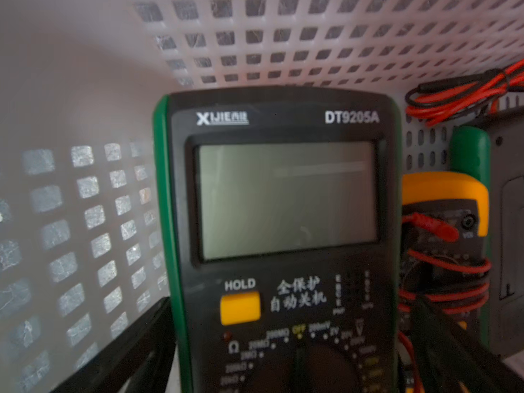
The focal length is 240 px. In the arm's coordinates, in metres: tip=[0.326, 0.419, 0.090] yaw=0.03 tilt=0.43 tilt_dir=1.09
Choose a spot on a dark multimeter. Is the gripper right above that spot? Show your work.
Dark multimeter: at (278, 161)
Where the gripper would land: (291, 311)
Gap right in the picture ~ -0.007 m
Gap up in the picture ~ 0.056 m
Picture right, in the arm's axes = (cos(yaw), sin(yaw)) = (cos(0.03), sin(0.03)) = (1.000, 0.030)
Picture up, in the arm's axes = (-sin(yaw), cos(yaw)) = (-0.030, 1.000)
Move = gap right * picture right + gap up * picture up = -0.007 * (1.000, 0.030) + 0.056 * (-0.030, 1.000) = (-0.009, 0.056) m
New position = tip + move = (0.326, 0.419) + (-0.009, 0.056) = (0.317, 0.475) m
Length of the move = sqrt((-0.009)**2 + 0.056**2) = 0.057 m
Lined up (within 0.02 m)? 0.057 >= 0.02, so no
